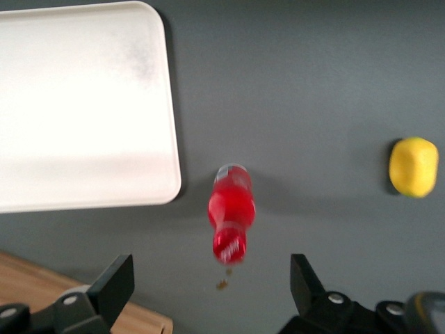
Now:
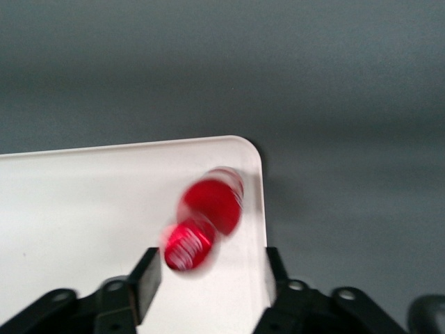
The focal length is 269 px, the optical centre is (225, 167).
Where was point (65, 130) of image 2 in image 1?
out of view
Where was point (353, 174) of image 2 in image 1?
[249, 42]
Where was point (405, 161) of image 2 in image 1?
[295, 29]
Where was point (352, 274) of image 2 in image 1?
[249, 135]
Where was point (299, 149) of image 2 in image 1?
[200, 17]
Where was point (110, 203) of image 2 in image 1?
[32, 71]
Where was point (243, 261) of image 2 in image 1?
[155, 124]
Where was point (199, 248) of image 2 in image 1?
moved
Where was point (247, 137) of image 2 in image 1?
[152, 5]
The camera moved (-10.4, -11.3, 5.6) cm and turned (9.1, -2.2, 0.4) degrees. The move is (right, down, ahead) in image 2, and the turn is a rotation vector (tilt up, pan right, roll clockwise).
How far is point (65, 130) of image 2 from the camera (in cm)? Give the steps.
Same point in image 1: out of view, so can't triangulate
Depth by eye ≈ 32.1 cm
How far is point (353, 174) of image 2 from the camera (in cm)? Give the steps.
Same point in image 1: (249, 42)
Lens distortion: small
Corrected for the turn = (249, 42) rotated by (-9.1, 2.2, -0.4) degrees = (257, 90)
Shift in x = 257 - 353 = -96 px
Pixels from centre = 257 - 225 = 32 px
Depth = (focal length × move right - pixels from centre × move ahead) / shift = (269 × (-10.4) - 32 × 5.6) / (-96) = (-2797.6 - 179.2) / (-96) = -2976.8 / (-96) = 31.0 cm
